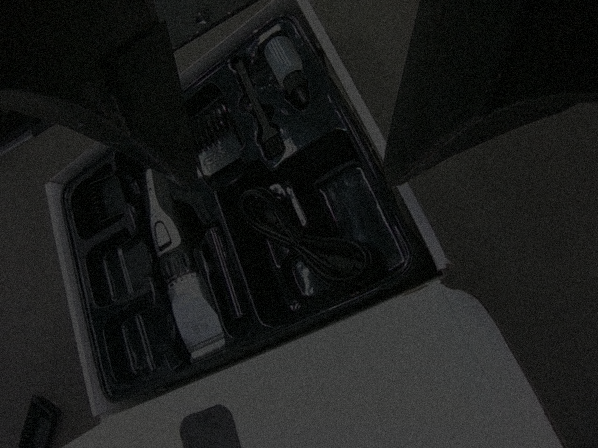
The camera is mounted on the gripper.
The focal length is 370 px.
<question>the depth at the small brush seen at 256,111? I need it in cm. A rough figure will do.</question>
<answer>25cm.</answer>
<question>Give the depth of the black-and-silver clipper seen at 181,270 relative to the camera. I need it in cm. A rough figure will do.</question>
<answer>The depth is 26cm.</answer>
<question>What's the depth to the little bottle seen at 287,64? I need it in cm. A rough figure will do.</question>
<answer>24cm, roughly.</answer>
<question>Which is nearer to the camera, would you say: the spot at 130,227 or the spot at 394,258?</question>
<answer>The nearer one is the spot at 394,258.</answer>
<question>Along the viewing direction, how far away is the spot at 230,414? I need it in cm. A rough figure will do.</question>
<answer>Looks like 22cm.</answer>
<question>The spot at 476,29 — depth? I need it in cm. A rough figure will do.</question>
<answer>It's 8cm away.</answer>
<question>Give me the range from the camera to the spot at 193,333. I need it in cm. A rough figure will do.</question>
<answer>Depth: 26cm.</answer>
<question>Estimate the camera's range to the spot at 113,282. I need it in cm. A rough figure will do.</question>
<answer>29cm, roughly.</answer>
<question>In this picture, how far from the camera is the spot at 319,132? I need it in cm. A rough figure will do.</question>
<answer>That's 22cm.</answer>
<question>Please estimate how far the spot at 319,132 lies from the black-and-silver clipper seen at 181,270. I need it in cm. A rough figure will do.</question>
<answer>approx 14cm</answer>
